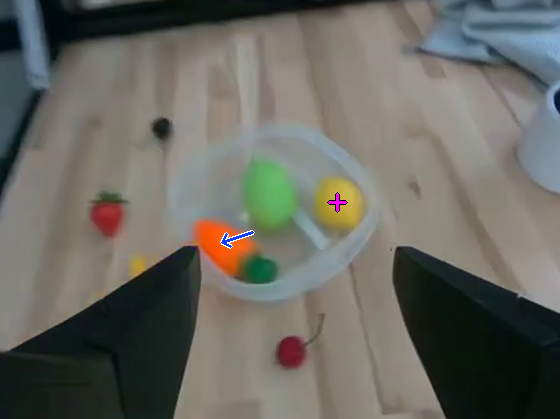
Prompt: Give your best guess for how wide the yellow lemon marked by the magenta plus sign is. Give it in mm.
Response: 43 mm.

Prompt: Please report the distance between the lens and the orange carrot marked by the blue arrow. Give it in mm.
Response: 346 mm.

